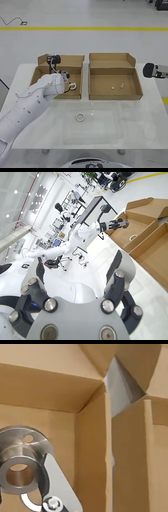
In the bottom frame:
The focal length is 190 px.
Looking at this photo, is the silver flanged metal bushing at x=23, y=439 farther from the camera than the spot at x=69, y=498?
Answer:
yes
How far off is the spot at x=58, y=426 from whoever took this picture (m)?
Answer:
0.271
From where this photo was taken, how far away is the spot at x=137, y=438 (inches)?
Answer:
10.2
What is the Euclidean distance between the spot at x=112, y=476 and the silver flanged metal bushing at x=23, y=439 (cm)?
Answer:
19.4
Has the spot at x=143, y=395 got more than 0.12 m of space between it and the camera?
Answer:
yes
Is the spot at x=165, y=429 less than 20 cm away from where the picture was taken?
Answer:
no
